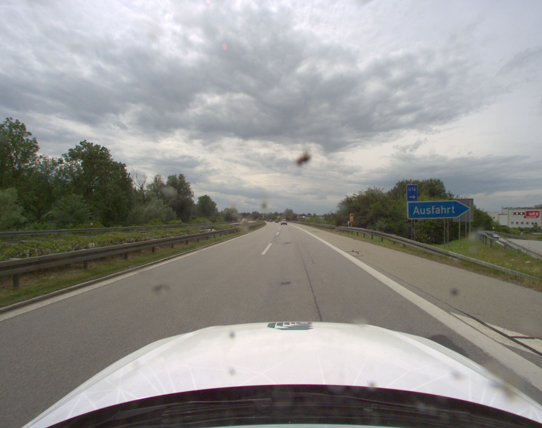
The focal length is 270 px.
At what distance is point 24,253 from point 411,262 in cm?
1097

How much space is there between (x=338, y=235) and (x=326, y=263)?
16.5 metres

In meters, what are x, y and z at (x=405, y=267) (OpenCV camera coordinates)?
(4.14, 1.61, 8.11)

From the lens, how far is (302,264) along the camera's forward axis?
9434 mm

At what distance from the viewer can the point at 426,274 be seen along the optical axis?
6978mm

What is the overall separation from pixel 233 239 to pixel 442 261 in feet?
61.6

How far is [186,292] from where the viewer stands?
6099mm

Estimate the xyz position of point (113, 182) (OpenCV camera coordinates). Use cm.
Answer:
(-4215, -838, 7729)

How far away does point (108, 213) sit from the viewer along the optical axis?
228 feet

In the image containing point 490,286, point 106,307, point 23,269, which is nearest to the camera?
point 106,307

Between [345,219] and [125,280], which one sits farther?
[345,219]

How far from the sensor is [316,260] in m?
10.1

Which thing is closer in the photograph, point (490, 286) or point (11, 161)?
point (490, 286)

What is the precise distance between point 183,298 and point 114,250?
192 inches

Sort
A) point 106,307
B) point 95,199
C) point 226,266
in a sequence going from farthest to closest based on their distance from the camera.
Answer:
point 95,199
point 226,266
point 106,307

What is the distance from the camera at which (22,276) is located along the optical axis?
6967mm

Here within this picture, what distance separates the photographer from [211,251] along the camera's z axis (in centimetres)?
1473

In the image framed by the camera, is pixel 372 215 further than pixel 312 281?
Yes

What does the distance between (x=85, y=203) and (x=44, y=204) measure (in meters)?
18.3

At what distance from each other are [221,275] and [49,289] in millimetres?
3828

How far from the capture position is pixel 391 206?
30803 mm

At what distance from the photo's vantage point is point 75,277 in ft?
24.7

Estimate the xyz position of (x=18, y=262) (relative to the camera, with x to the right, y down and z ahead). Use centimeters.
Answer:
(-520, 100, 600)
